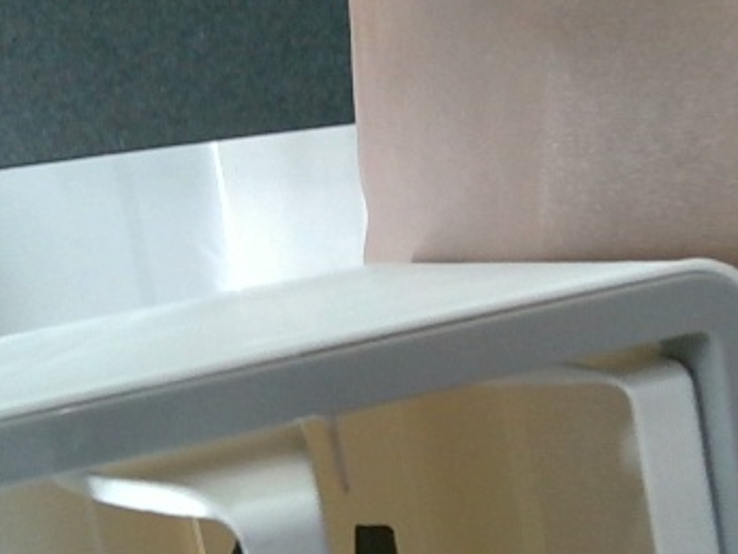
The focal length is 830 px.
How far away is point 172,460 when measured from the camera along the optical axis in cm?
14.0

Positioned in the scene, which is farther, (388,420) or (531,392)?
(388,420)

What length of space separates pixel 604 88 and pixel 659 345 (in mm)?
91

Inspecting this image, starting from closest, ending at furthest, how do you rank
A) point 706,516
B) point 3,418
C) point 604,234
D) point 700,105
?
point 3,418, point 706,516, point 700,105, point 604,234

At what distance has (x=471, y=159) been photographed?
34.1 cm

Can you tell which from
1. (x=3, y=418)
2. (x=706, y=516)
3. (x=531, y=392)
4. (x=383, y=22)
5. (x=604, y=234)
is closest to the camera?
(x=3, y=418)

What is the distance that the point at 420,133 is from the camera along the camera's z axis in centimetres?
41.9

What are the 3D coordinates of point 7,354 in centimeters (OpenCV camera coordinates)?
(-11.5, 2.5, 26.2)

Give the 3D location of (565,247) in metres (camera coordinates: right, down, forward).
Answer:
(0.061, -0.009, 0.258)

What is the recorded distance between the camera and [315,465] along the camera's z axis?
0.138 m

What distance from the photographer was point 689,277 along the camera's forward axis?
5.70 inches

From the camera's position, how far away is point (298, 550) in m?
0.127

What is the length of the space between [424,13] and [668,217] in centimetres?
21.4

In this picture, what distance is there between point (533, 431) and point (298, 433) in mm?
93

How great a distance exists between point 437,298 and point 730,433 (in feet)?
0.201

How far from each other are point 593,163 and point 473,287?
0.073 metres

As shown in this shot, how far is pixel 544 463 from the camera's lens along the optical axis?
21.3cm

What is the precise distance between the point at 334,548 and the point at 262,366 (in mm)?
35

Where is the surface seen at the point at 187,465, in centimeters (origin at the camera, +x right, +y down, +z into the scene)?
(-3.1, 3.2, 13.9)

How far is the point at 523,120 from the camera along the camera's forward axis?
0.279 metres

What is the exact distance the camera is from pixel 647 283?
144mm

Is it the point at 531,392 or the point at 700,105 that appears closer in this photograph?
the point at 700,105
